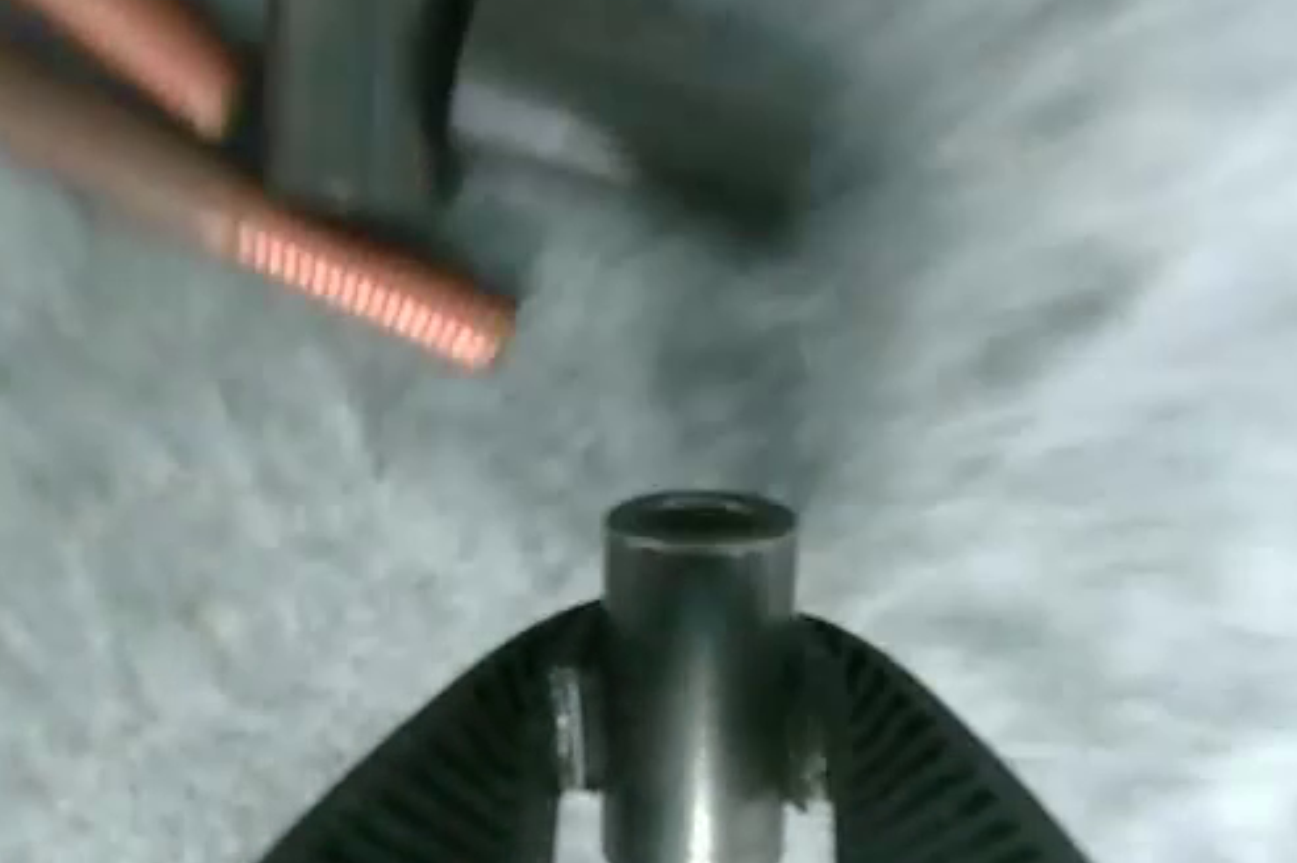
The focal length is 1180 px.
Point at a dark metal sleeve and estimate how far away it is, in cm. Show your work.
Location: (701, 567)
Endpoints: (607, 694), (788, 699)
Size in pixels = sqrt((788 - 607)^2 + (699 - 694)^2) = 181 px
Actual size ≈ 1.7 cm
Depth = focal length * actual size / size in pixels = 1180 * 1.7 / 181 = 11.1 cm
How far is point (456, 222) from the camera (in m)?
0.123
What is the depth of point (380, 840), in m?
0.089
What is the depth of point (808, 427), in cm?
12.7
